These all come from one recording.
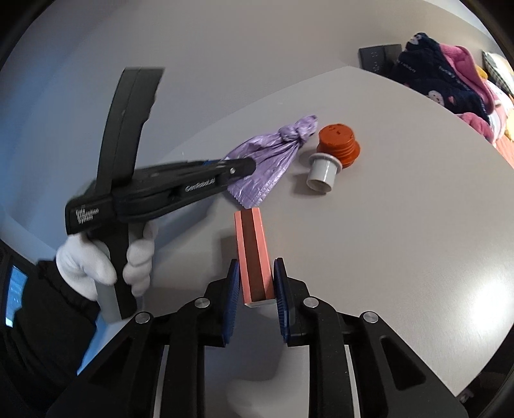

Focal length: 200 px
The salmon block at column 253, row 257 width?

~1.8 cm

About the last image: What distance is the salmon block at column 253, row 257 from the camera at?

~11.9 cm

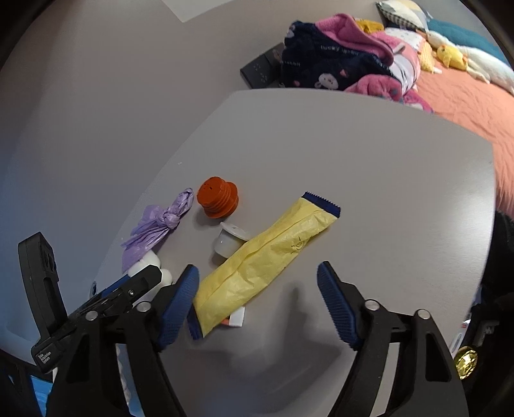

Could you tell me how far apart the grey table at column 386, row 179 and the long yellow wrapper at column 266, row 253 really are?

~12.3 cm

